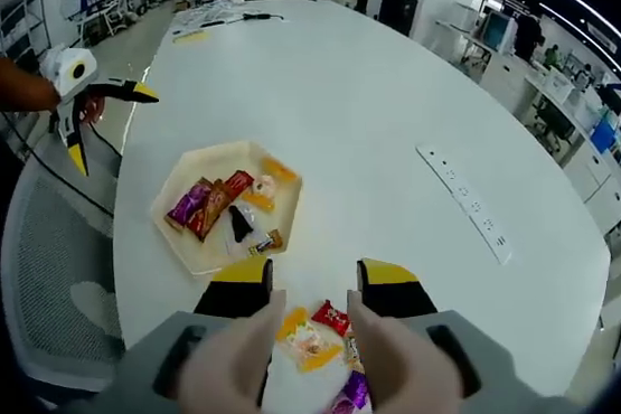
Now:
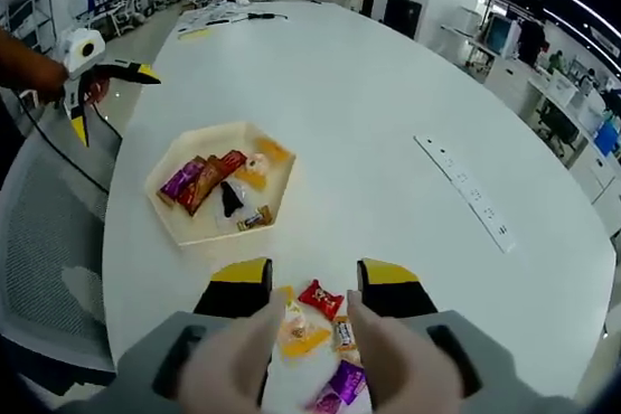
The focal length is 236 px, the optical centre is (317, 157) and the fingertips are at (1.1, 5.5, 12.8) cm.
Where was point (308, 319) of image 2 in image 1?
[322, 336]
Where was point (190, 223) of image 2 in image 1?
[201, 249]
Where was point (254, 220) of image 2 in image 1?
[265, 245]
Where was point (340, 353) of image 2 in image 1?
[351, 364]
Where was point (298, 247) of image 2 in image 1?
[309, 268]
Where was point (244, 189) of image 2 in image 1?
[252, 212]
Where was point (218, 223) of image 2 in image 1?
[229, 248]
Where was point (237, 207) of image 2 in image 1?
[248, 232]
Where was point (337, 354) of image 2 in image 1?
[348, 365]
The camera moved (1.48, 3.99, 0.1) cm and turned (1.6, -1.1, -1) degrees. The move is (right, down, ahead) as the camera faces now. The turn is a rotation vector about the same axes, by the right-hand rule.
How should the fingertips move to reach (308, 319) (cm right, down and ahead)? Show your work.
Match in image 1: (322, 336)
Lens distortion: too large to triangulate
Depth ≈ 20.2 cm
Right of the camera ≈ -0.9 cm
Down from the camera ≈ 16.7 cm
From the fingertips = (right, down, depth) − fingertips = (-0.9, 16.7, 20.2) − (1.1, 5.5, 12.8) = (-2.0, 11.2, 7.4) cm
Between the fingers? no
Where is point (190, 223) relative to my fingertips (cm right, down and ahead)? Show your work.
Match in image 1: (201, 249)
Lens distortion: too large to triangulate
Depth ≈ 26.6 cm
Right of the camera ≈ -16.4 cm
Down from the camera ≈ 8.6 cm
From the fingertips = (right, down, depth) − fingertips = (-16.4, 8.6, 26.6) − (1.1, 5.5, 12.8) = (-17.5, 3.1, 13.8) cm
Between the fingers? no
